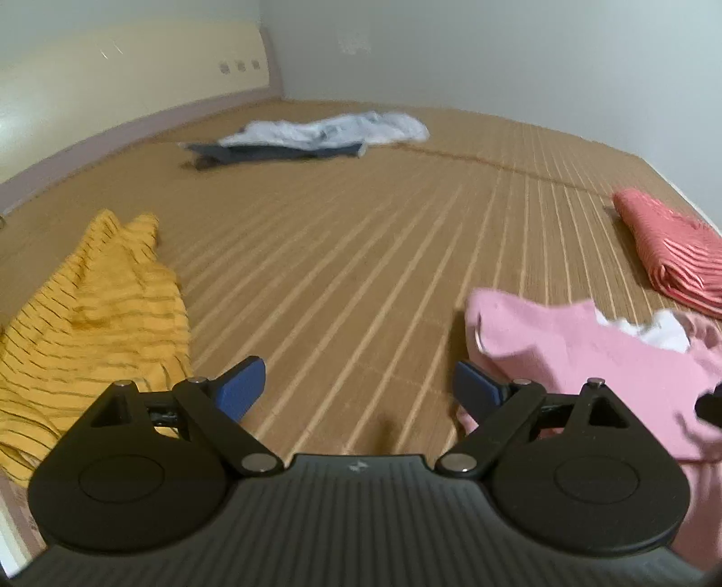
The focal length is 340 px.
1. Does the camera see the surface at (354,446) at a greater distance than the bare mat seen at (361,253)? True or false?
False.
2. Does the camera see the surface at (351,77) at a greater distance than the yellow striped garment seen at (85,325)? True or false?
True.
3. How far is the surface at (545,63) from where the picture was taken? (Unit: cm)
107.0
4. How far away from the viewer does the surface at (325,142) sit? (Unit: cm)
70.3
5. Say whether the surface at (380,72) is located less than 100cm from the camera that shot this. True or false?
False.
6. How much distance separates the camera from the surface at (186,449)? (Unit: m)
0.060
